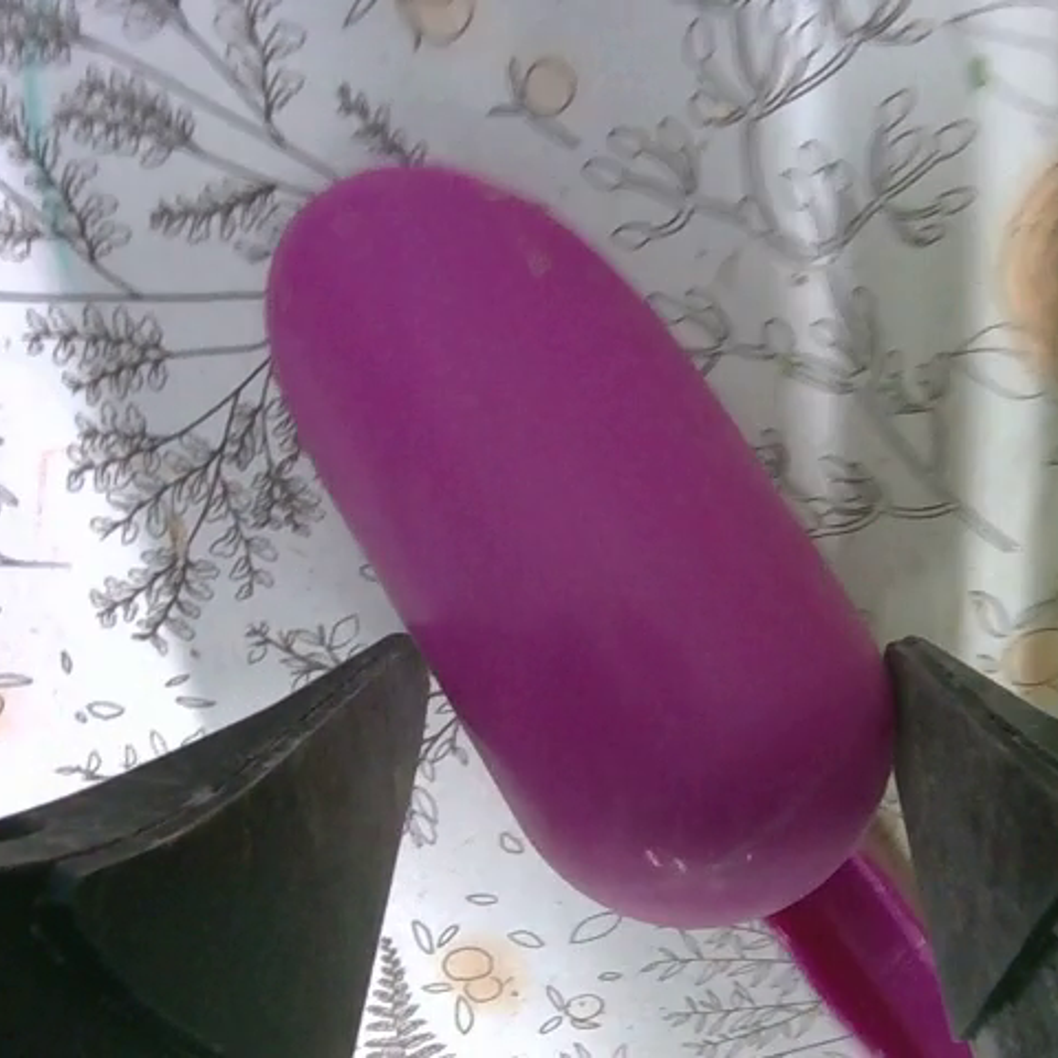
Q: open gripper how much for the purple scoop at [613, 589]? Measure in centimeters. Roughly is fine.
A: Somewhere near 5 cm.
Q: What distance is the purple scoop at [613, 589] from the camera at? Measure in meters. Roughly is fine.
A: 0.12 m, roughly.
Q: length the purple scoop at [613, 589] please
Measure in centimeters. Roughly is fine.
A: Best guess, 11 cm.
